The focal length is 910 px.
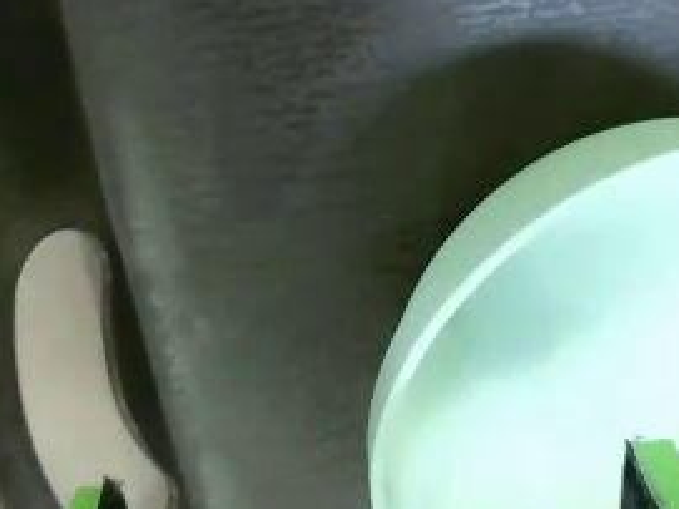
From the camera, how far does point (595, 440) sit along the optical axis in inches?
8.16

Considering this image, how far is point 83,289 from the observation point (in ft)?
0.624

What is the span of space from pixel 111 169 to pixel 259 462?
0.084m

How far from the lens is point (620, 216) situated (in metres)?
0.187

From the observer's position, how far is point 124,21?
164mm

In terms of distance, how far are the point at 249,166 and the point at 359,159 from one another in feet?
0.075

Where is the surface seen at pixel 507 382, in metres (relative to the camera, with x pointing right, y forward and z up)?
(0.038, 0.201, -0.029)

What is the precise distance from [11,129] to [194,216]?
0.137 feet

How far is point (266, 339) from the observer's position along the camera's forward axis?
0.203 m

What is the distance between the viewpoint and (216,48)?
0.170m

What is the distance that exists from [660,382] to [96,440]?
134 mm

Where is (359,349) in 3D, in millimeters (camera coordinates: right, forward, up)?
(5, 209, -22)

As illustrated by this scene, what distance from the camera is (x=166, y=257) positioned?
0.189m

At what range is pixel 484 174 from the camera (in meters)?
0.192

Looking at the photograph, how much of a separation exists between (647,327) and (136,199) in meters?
0.117

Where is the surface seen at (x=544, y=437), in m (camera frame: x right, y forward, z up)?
(0.047, 0.205, -0.043)

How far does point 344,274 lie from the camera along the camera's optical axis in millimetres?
199

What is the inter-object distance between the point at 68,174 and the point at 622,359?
0.129 meters
